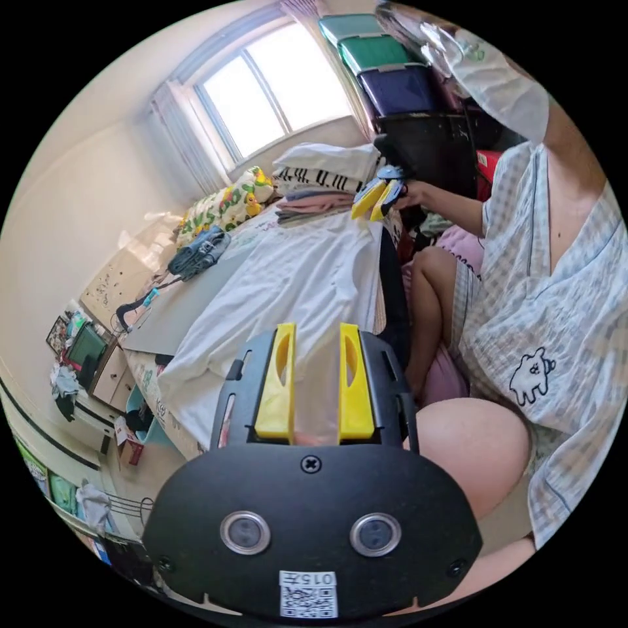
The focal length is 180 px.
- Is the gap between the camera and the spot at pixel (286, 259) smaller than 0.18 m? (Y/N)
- N
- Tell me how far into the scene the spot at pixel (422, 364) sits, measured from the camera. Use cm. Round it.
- The camera is 45 cm from the spot at pixel (422, 364).
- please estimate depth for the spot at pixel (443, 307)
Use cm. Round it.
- Roughly 44 cm.
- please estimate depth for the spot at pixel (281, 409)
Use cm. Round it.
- The spot at pixel (281, 409) sits about 7 cm away.
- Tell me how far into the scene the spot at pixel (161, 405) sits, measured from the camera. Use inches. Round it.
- That's 12 in.
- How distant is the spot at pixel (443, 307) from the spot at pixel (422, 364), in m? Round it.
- roughly 0.17 m
